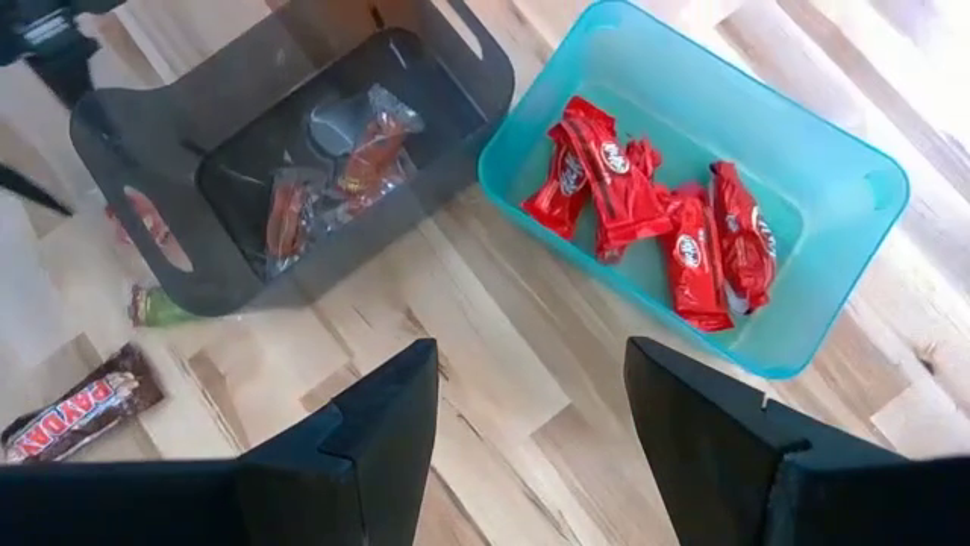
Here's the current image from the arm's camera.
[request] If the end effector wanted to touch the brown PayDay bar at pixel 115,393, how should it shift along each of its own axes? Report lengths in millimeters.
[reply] 237 millimeters to the left / 112 millimeters down / 151 millimeters forward
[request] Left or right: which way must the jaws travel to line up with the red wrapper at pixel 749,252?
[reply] right
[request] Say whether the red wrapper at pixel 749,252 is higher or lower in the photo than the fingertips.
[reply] higher
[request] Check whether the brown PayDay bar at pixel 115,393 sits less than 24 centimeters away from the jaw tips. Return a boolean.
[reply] false
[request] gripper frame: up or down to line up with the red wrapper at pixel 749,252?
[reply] down
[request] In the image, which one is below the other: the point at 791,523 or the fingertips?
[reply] the point at 791,523
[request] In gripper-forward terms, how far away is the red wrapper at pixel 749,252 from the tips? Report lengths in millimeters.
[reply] approximately 169 millimeters
